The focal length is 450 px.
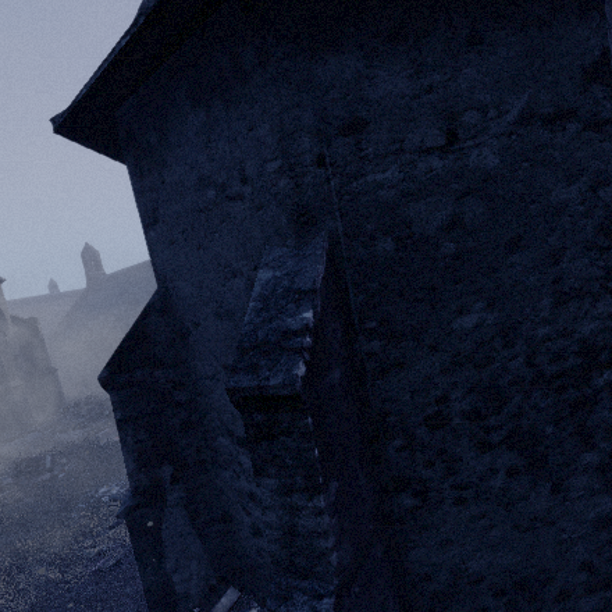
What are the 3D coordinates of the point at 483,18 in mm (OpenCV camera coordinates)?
(1634, -2610, 4178)

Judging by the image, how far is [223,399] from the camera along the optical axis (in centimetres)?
575

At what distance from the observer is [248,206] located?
15.2 ft

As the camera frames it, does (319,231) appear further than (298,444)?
Yes

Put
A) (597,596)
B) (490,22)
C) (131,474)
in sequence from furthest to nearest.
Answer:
(131,474) > (597,596) > (490,22)

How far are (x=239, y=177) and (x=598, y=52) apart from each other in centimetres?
365

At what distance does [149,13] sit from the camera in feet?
13.1

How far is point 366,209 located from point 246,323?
1.54 metres

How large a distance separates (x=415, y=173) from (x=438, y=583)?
4232 mm

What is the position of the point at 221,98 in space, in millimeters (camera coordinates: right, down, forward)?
(-807, -2010, 4588)

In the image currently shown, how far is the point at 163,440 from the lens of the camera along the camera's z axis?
6.10 m

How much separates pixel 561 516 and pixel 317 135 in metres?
4.67

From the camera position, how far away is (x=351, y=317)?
4.26 metres

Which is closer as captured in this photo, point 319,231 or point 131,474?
point 319,231

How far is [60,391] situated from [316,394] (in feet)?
87.4

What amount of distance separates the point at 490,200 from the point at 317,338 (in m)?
2.19

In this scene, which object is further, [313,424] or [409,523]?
[409,523]

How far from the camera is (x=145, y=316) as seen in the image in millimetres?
6051

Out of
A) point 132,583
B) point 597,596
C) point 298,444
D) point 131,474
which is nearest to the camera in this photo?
point 298,444

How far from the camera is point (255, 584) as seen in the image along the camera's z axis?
6175 mm

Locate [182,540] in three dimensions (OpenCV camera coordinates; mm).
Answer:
(-1727, 3323, 6177)

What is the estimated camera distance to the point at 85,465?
47.1ft

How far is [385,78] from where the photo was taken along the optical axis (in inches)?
164
